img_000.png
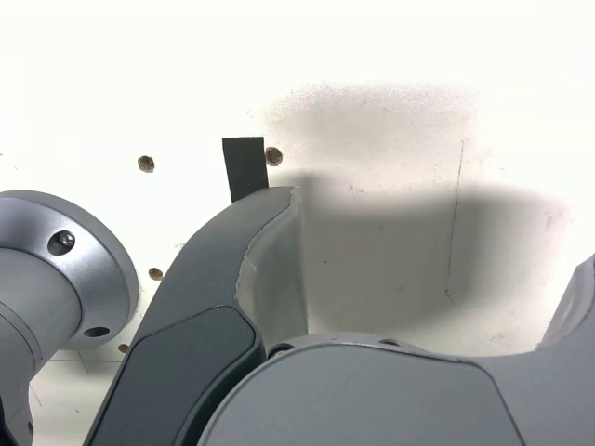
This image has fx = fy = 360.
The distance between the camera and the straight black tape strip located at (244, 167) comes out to 7 in.
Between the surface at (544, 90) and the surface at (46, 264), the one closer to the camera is the surface at (544, 90).
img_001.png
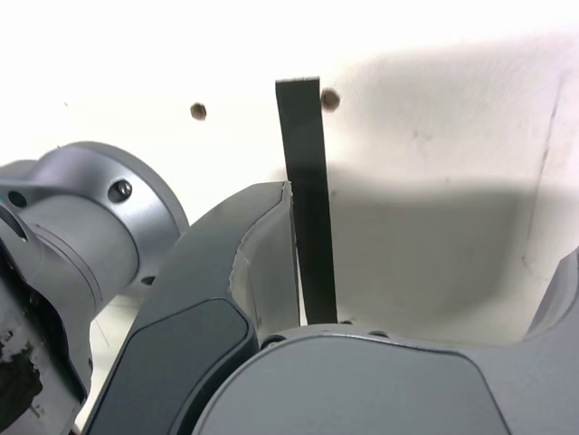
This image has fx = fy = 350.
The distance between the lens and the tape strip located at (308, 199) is 7 in.
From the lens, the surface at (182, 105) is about 7 in away.
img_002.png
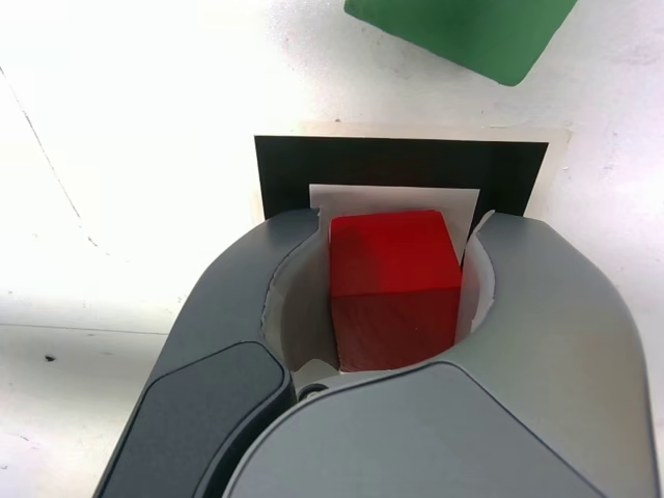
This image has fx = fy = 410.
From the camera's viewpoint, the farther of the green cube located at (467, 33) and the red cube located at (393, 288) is the red cube.
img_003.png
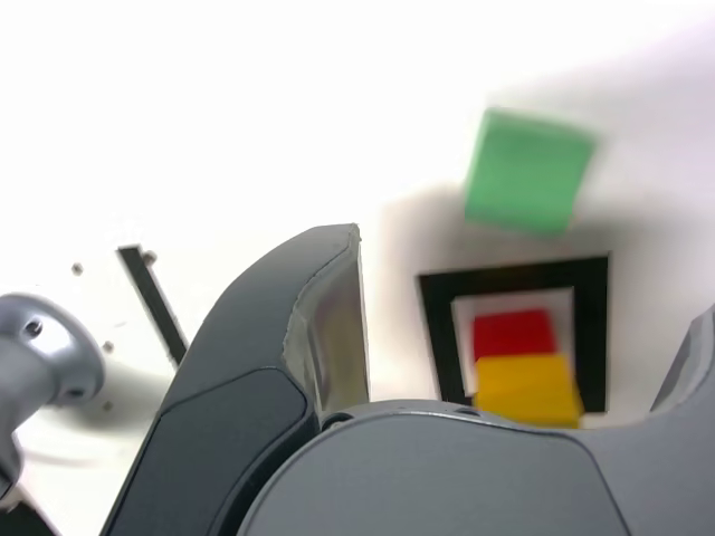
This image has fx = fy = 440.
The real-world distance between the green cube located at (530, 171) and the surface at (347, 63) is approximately 4 in.
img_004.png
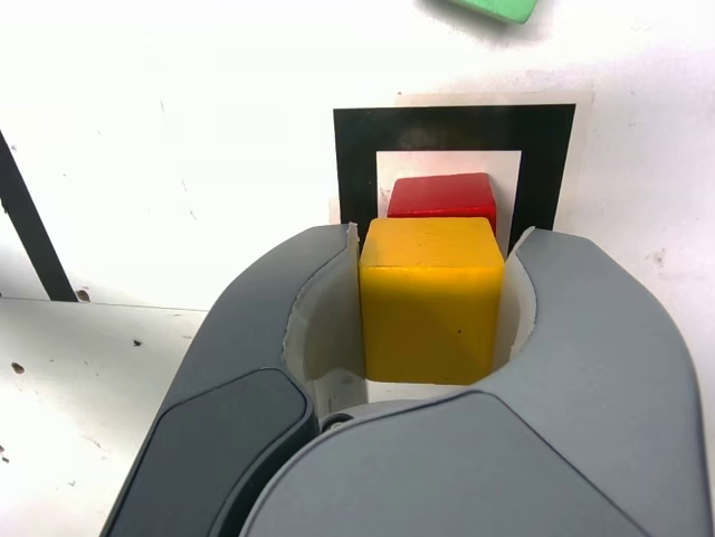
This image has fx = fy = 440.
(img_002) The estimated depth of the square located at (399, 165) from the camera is 6 in.
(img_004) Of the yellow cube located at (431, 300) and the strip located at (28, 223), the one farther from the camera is the strip.
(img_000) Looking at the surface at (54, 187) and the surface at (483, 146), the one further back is the surface at (54, 187).
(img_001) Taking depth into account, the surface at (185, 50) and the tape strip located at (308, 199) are 4 in apart.
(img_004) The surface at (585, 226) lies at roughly 8 in from the camera.
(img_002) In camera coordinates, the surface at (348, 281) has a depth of 5 in.
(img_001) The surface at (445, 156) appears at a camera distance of 6 in.
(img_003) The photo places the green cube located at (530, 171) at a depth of 6 in.
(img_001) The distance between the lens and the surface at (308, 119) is 6 in.
